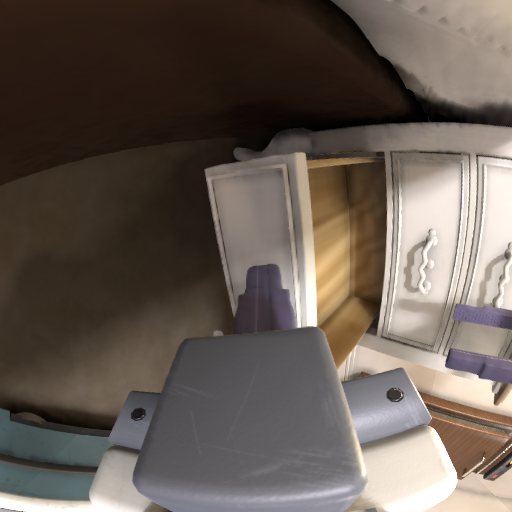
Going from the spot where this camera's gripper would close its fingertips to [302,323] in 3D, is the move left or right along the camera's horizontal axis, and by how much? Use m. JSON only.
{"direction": "right", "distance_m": 0.034}

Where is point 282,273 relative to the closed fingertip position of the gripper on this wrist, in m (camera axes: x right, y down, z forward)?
(0.016, 0.001, 0.029)

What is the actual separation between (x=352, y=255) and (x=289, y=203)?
13.61 inches

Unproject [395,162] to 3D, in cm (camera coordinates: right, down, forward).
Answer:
(18.6, -12.5, 27.6)

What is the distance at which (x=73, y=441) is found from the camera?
0.227 m

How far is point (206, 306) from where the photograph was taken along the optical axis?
0.492m

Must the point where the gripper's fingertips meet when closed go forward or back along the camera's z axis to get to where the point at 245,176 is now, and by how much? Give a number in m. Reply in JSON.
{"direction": "forward", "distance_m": 0.020}

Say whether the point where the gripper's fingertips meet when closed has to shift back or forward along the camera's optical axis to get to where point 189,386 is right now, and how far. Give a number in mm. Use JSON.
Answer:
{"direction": "back", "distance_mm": 131}

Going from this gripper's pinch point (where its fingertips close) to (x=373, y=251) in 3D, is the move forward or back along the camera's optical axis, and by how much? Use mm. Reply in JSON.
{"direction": "forward", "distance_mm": 260}

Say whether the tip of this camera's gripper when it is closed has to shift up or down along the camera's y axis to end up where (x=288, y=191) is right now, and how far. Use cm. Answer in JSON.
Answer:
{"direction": "up", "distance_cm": 5.7}

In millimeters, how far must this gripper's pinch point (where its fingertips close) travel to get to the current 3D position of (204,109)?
145

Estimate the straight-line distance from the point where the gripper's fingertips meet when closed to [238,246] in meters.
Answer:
0.066

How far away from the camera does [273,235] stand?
0.190 metres

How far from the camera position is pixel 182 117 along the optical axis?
0.617 feet

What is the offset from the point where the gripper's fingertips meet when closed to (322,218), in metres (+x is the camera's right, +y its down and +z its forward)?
(0.098, -0.072, 0.203)

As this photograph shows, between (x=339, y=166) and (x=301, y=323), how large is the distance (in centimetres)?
30.4

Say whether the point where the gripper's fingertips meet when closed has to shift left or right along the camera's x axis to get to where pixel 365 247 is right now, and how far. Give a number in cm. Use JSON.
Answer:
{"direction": "right", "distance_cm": 20.3}

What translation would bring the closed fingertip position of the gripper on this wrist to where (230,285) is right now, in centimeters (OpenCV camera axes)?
(-3.2, 1.7, 8.9)

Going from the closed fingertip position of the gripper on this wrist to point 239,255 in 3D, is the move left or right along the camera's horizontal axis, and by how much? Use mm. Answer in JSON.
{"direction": "left", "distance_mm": 21}

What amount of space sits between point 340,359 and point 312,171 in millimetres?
284
